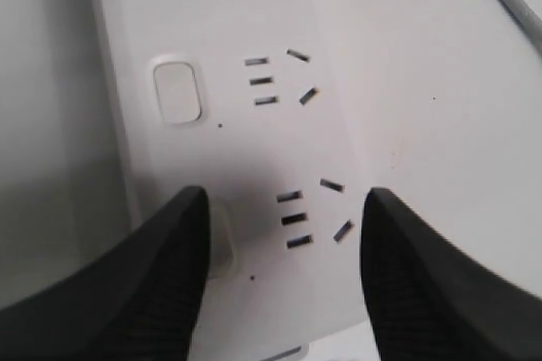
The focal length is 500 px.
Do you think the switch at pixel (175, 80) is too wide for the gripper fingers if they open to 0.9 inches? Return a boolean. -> false
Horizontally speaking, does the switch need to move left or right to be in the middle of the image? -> right
